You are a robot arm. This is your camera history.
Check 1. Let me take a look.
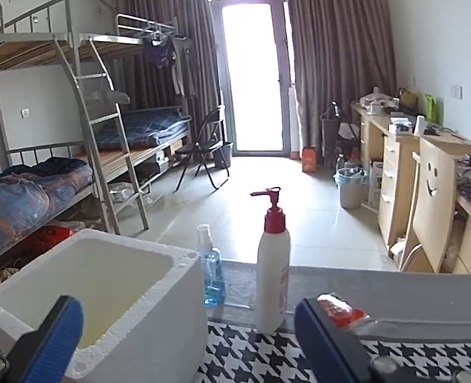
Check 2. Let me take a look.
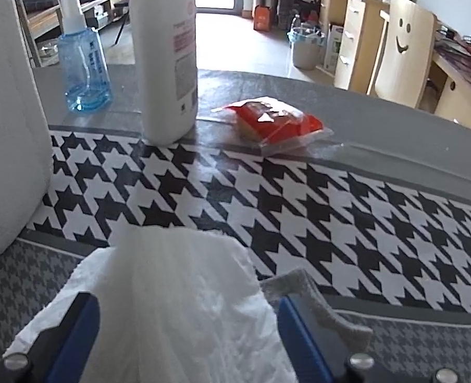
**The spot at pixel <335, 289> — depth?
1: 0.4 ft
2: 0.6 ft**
2: 0.6 ft

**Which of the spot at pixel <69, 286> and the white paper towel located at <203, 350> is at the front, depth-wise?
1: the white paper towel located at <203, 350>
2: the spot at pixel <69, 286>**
1: the white paper towel located at <203, 350>

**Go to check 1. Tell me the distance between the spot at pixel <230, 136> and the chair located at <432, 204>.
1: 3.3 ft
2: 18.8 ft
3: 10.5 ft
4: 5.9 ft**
3: 10.5 ft

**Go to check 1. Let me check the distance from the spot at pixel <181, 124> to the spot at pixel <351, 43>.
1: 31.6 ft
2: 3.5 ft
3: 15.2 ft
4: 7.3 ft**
4: 7.3 ft

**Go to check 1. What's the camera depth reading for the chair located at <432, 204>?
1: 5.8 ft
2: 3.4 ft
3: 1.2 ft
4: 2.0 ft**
2: 3.4 ft

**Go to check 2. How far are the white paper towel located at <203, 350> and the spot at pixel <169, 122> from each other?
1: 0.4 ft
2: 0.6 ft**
2: 0.6 ft

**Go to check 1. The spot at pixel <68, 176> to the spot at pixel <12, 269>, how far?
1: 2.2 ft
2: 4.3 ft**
1: 2.2 ft

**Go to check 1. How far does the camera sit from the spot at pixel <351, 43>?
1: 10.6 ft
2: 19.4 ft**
1: 10.6 ft

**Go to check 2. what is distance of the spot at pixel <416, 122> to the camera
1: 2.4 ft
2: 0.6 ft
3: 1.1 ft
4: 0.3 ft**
3: 1.1 ft

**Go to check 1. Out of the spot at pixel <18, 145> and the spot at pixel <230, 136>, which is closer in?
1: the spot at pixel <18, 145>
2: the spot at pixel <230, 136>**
1: the spot at pixel <18, 145>

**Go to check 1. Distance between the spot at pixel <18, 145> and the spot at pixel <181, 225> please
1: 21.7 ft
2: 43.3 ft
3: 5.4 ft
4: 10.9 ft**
3: 5.4 ft

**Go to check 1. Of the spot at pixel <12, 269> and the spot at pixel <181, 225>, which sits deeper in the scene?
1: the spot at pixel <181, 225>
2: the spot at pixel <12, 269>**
1: the spot at pixel <181, 225>

